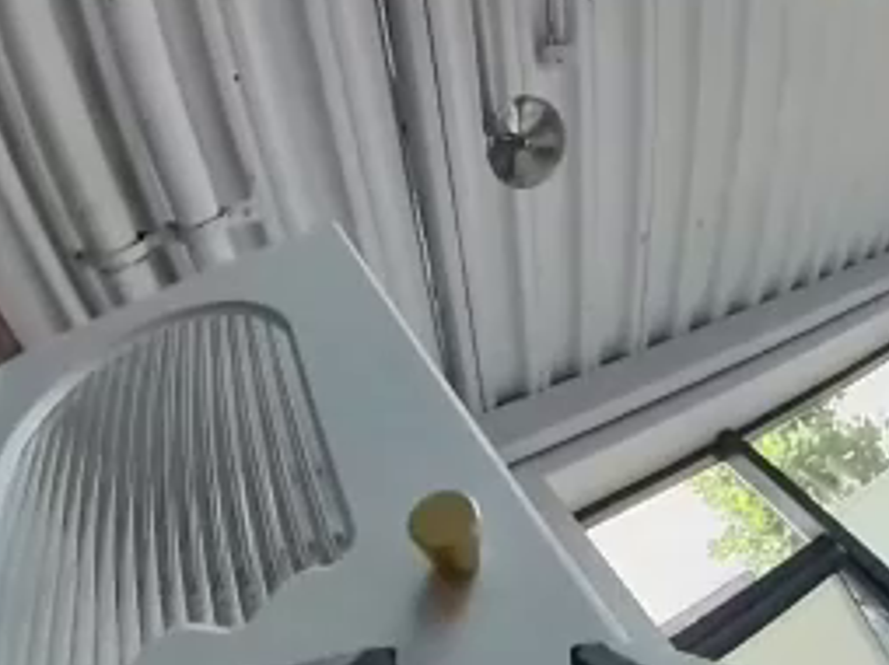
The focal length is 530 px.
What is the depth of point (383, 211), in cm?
144.3
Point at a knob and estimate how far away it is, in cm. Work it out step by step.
Pixel: (446, 533)
Edges: (427, 498), (476, 571)
Size in pixels = sqrt((476 - 427)^2 + (571 - 498)^2) = 88 px
True size ≈ 2.4 cm
Depth = focal length * true size / size in pixels = 530 * 2.4 / 88 = 14.5 cm
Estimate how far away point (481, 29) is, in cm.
124.7
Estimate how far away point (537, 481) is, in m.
1.904
